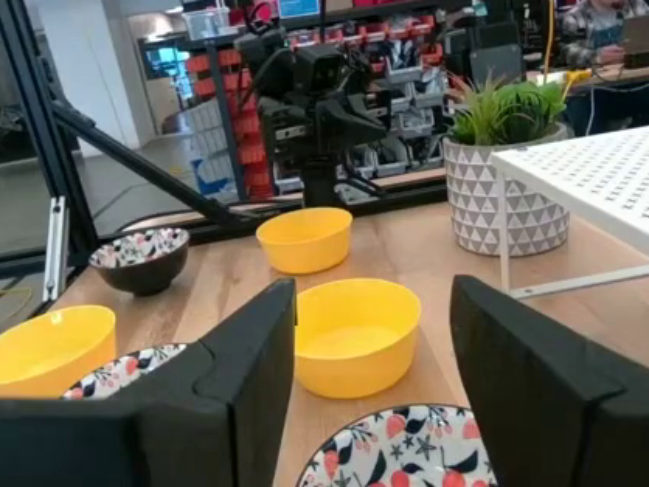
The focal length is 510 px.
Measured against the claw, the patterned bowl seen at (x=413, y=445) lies right.
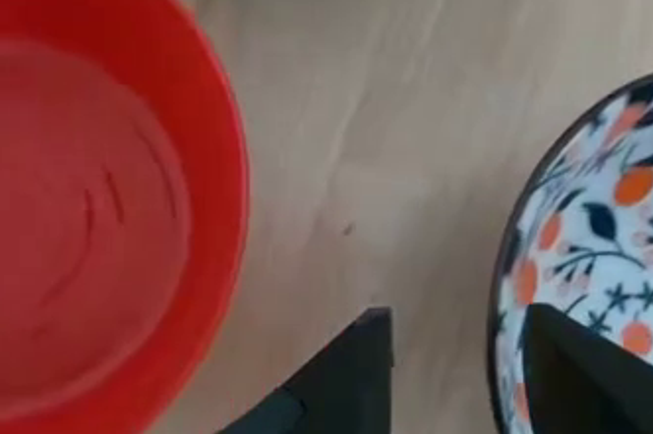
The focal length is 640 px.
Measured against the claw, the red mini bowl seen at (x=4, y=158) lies left.
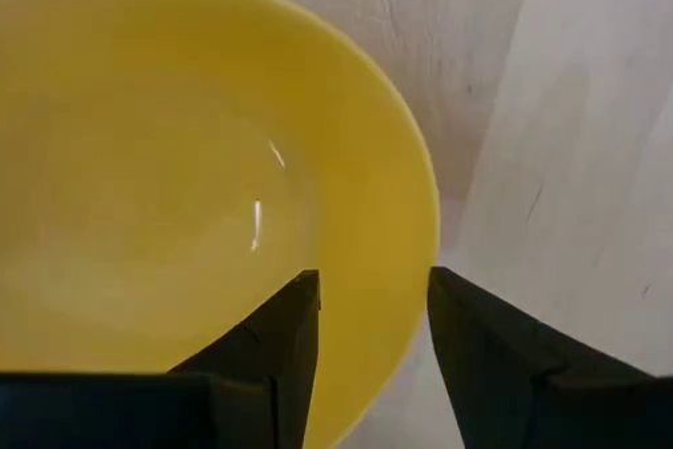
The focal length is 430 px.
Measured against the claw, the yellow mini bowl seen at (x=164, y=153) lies left.
